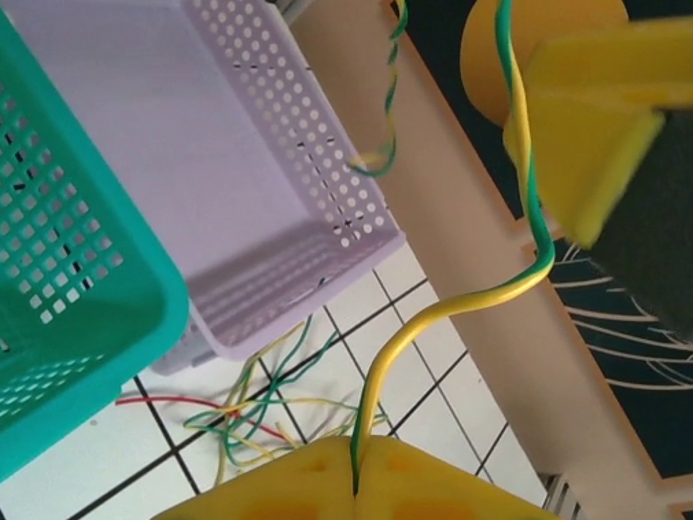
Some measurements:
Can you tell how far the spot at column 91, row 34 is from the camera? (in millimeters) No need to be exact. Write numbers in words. Four hundred forty-four millimetres.
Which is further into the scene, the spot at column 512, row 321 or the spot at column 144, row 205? The spot at column 512, row 321.
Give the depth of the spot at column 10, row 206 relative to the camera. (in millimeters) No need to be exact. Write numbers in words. Two hundred ninety-four millimetres.
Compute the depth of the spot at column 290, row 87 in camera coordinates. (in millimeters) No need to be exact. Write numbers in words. Five hundred nineteen millimetres.
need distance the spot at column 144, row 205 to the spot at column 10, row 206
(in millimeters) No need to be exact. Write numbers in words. One hundred twenty-four millimetres.
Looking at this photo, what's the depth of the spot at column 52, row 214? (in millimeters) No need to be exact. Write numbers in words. Two hundred eighty-eight millimetres.
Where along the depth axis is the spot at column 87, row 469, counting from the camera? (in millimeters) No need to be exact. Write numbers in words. Three hundred ten millimetres.
